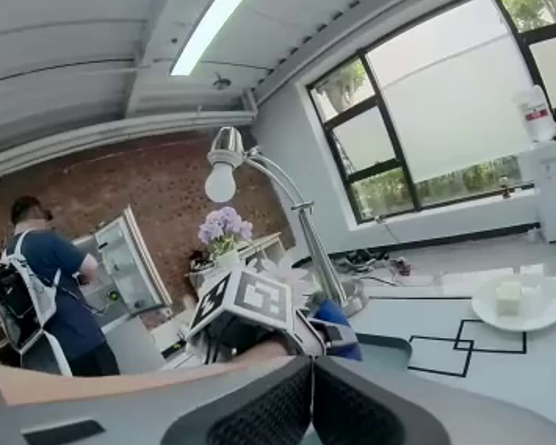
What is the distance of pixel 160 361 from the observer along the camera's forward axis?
1.836m

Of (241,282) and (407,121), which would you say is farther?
(407,121)

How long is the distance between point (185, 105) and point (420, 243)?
3510 mm

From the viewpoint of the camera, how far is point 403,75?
2.218 meters

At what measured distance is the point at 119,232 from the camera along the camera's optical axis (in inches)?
64.71

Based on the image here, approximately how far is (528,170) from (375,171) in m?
1.760

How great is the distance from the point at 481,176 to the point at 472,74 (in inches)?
42.17

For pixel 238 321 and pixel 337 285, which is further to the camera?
pixel 337 285

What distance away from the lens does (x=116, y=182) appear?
246.9 cm

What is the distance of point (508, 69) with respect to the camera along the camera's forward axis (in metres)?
1.417

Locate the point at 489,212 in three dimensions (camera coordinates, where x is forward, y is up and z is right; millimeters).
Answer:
(1750, 142, 2027)

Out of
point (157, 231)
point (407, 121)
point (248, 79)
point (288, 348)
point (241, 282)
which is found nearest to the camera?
point (288, 348)

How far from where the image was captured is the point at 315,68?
2692 millimetres

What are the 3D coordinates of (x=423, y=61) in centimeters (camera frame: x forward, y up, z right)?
(200.9, 178.6, 148.7)

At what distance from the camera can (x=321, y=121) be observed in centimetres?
313.0

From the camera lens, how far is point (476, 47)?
1.564m

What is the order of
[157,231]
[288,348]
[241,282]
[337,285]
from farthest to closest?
[157,231], [337,285], [241,282], [288,348]

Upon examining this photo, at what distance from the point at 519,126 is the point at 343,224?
234.3 centimetres

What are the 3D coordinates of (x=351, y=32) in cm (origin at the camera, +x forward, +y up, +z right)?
(219.2, 214.7, 73.2)

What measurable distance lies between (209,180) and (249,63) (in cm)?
300.5

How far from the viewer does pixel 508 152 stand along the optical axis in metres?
1.661

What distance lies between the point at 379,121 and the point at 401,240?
1.477 m

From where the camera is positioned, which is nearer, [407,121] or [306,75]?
[407,121]
